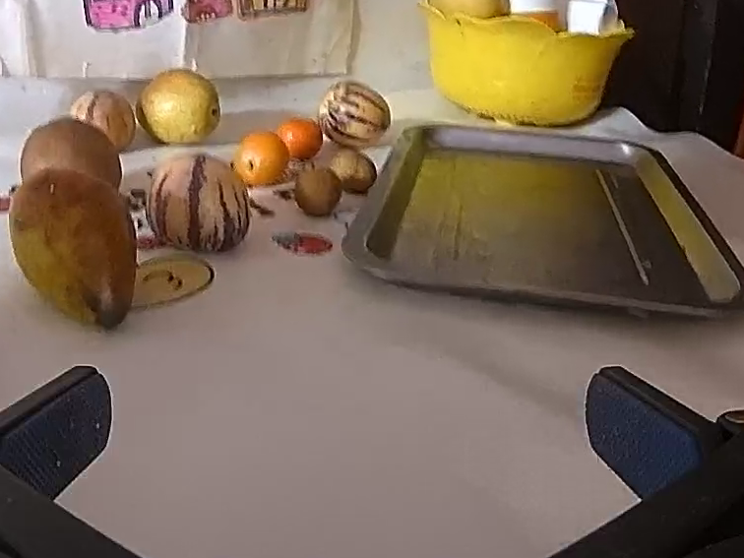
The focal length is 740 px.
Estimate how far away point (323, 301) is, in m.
0.317
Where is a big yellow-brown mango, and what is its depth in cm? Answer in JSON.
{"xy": [72, 249], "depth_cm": 26.4}
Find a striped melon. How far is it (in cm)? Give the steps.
Pixel: (198, 203)
Endpoints: (145, 194), (251, 210)
Size in the image = √((251 - 145)² + (210 - 194)²) = 107 px
True size ≈ 5.1 cm
Distance = focal length · true size / size in the image = 740 · 5.1 / 107 = 35.3 cm
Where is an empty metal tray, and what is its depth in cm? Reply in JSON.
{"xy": [547, 219], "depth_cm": 43.1}
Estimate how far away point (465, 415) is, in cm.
24.3
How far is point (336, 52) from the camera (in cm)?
68.8
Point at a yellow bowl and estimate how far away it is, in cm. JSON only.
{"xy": [523, 70], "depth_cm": 61.9}
